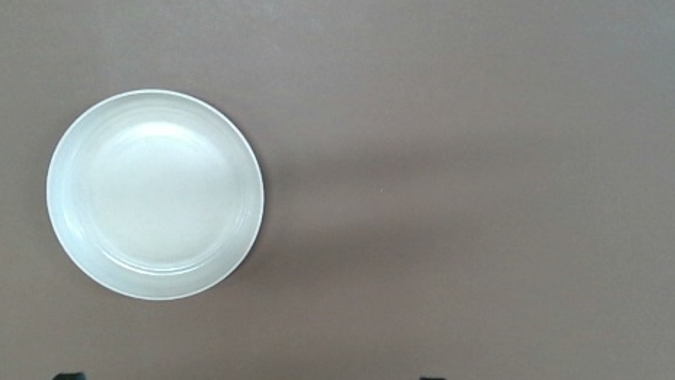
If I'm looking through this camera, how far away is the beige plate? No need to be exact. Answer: 21 inches
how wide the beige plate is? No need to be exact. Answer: 8 inches
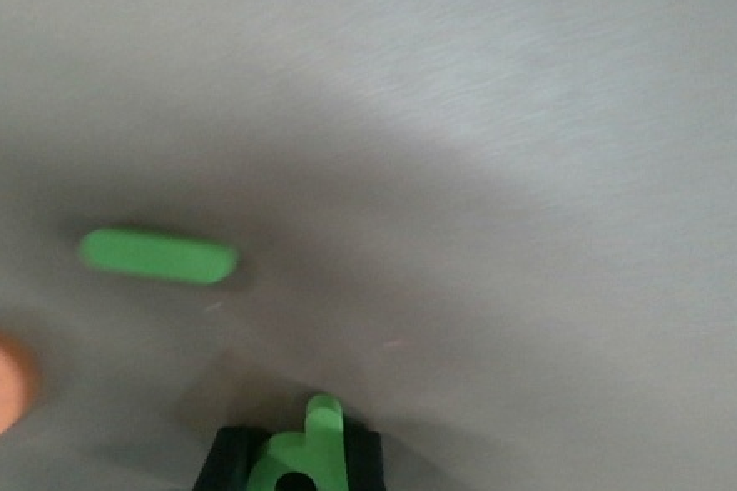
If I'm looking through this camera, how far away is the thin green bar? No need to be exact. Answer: 6 inches
